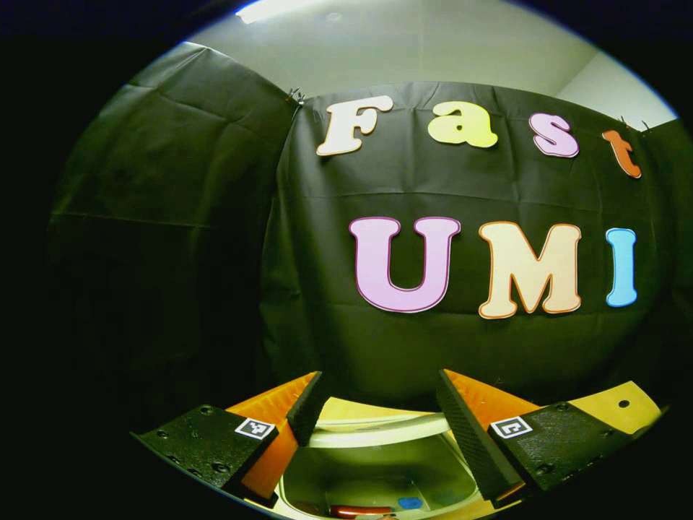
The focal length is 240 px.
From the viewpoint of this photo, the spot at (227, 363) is 632 mm away.
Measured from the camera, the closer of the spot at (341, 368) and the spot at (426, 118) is the spot at (426, 118).
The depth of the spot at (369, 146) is 656 mm.
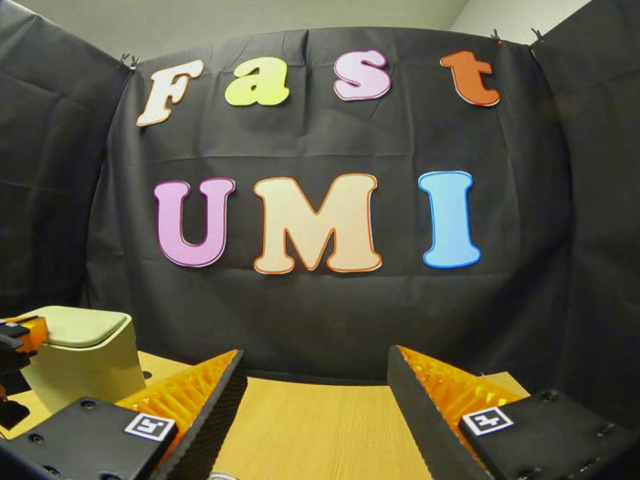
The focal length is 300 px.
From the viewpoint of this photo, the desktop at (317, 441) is 470 mm away.
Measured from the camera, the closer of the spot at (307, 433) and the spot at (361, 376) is the spot at (307, 433).
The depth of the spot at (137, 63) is 1052 mm.
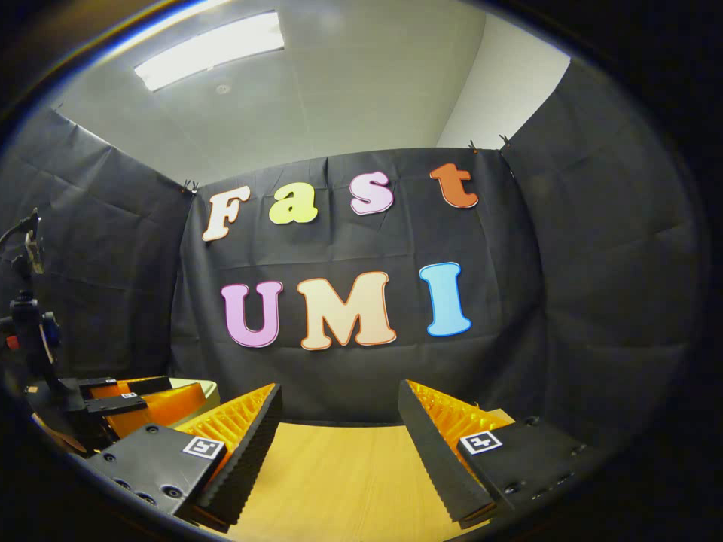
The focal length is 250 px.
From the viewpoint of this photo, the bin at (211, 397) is 392 mm away.
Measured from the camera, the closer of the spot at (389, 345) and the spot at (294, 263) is the spot at (389, 345).
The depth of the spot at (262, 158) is 2148 mm.
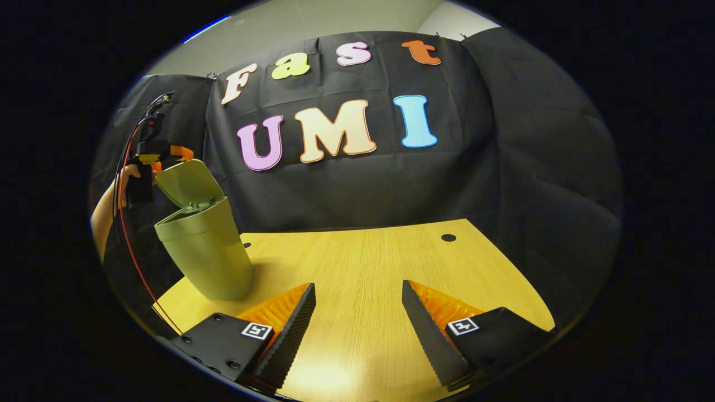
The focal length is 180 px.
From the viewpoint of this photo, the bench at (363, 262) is 554 mm away.
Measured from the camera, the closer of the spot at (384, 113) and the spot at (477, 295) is the spot at (477, 295).
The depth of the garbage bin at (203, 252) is 319 mm.
